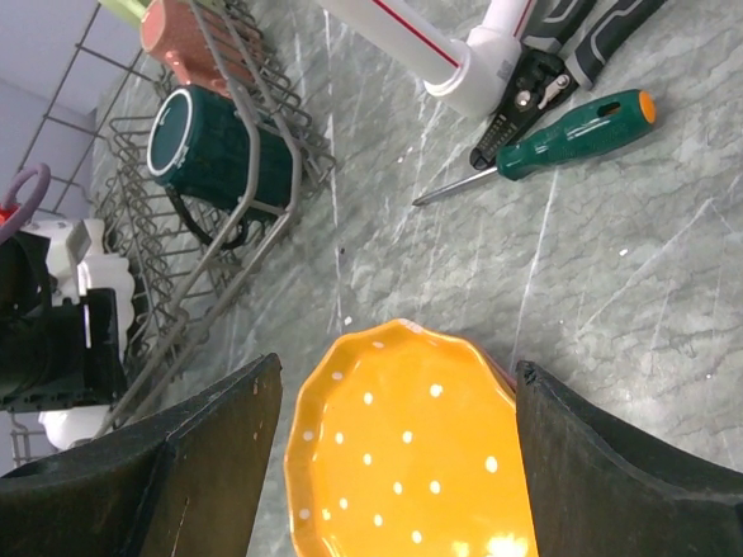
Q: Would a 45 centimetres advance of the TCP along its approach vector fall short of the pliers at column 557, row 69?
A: No.
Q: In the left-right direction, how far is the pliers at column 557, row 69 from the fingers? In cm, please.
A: 8.6 centimetres to the right.
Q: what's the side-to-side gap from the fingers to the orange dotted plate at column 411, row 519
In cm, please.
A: 0.3 centimetres to the right.
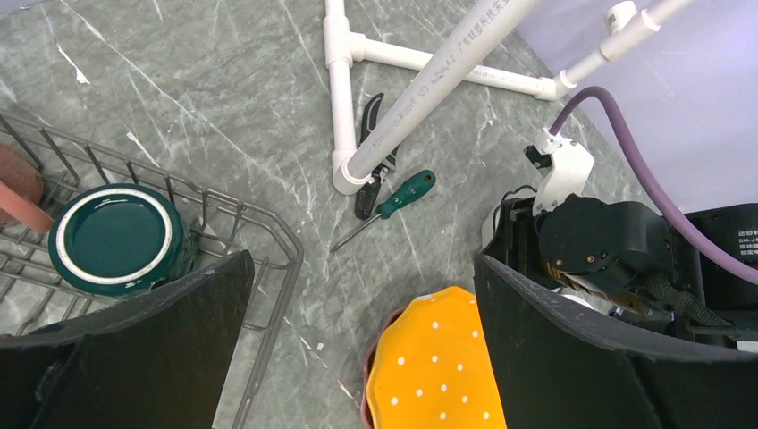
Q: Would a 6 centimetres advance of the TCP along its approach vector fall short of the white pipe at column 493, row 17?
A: Yes.
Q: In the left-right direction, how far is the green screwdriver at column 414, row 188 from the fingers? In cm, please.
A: 4.7 centimetres to the right.
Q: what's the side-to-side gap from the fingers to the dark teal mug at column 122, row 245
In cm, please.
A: 17.2 centimetres to the left.
